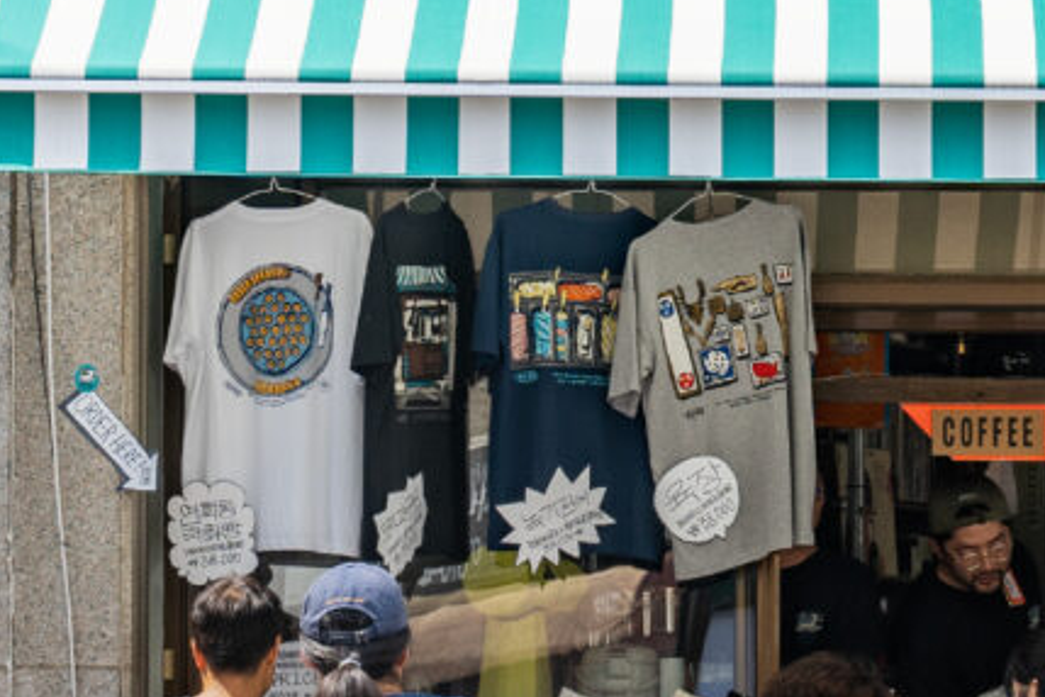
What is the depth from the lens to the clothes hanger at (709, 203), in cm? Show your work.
Edges: (665, 219), (753, 198)
True span across the view ≈ 25.4 cm
Span in pixels = √((753 − 665)² + (219 − 198)²) = 90 px
Focal length ≈ 7650 px
Distance = focal length × true span ÷ span in pixels = 7650 × 25.4 ÷ 90 = 2159.0 cm
